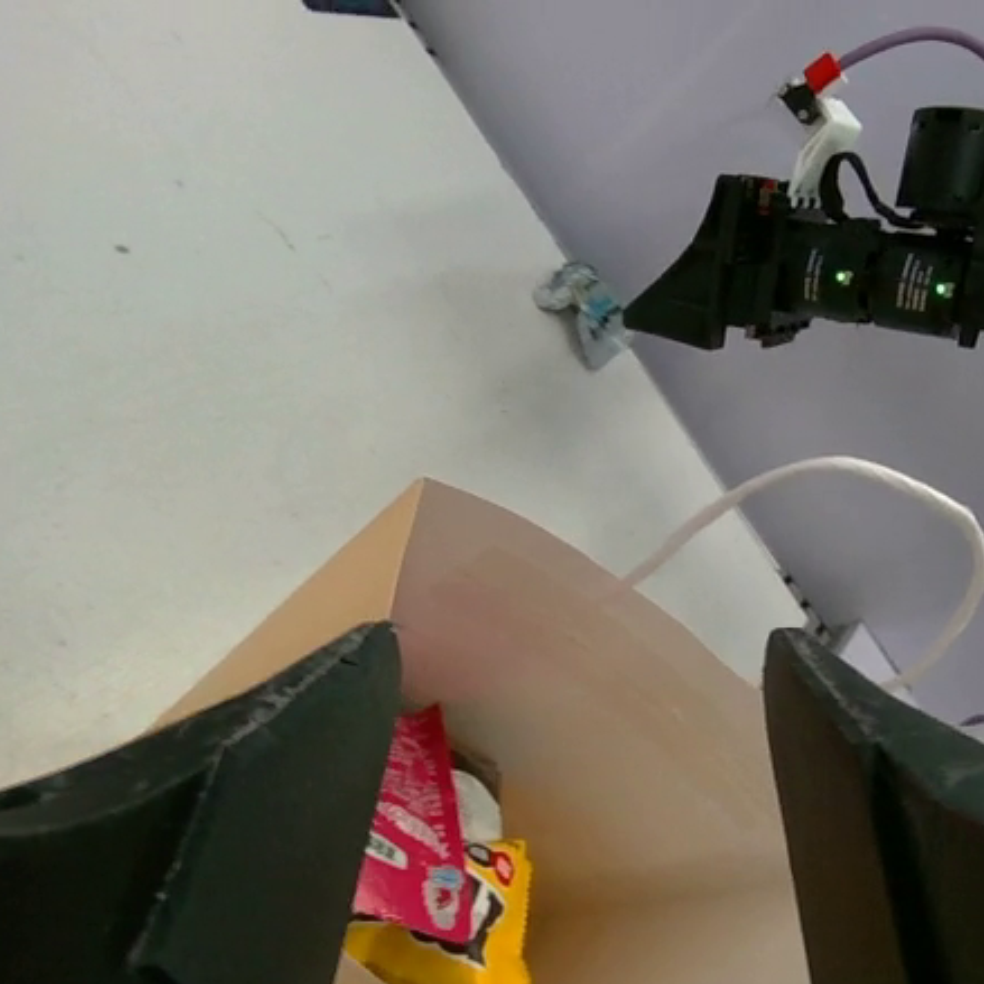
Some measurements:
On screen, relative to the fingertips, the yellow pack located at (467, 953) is lower.
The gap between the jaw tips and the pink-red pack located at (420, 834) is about 15.1 cm.
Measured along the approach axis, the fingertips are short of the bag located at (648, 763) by 6.1 cm.
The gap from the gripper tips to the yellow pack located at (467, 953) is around 15.9 cm.
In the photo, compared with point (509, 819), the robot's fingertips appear higher.
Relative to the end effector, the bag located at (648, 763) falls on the right.
